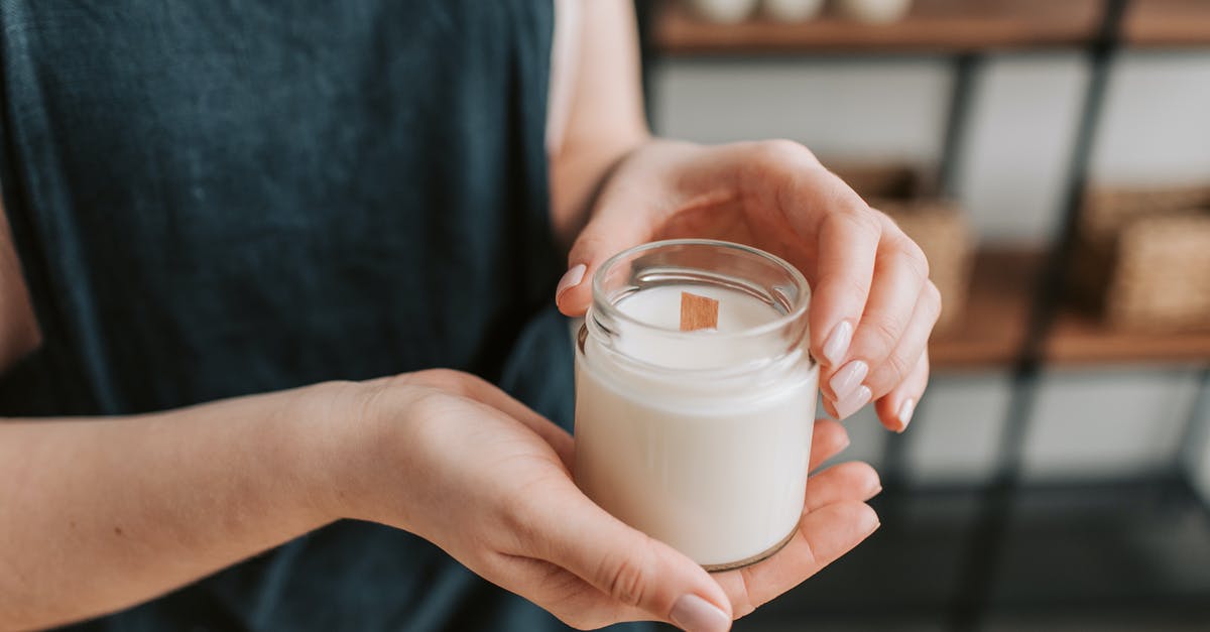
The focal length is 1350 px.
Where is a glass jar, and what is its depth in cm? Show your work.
Location: (698, 399)
Opposite edges: (684, 240), (713, 570)
Span in pixels = sqrt((713 - 684)^2 + (570 - 240)^2) = 331 px
True span: about 9.3 cm
Distance = focal length * true span / span in pixels = 1350 * 9.3 / 331 = 37.9 cm
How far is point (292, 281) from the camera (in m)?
0.444
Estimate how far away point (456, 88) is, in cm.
44.6
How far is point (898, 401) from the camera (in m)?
0.400
